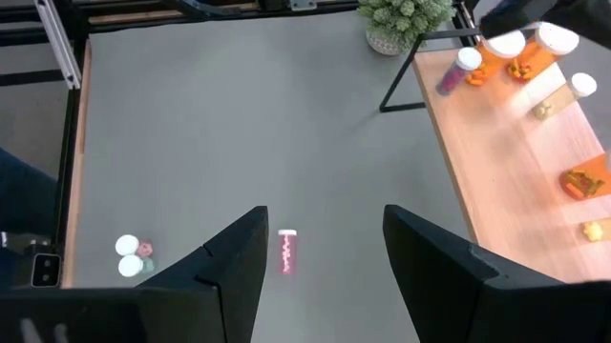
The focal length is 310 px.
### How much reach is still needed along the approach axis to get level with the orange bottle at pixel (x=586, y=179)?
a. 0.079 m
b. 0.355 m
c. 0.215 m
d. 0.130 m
c. 0.215 m

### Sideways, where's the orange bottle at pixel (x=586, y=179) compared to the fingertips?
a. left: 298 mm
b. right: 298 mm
b. right: 298 mm

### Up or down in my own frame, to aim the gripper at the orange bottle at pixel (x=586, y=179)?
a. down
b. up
a. down

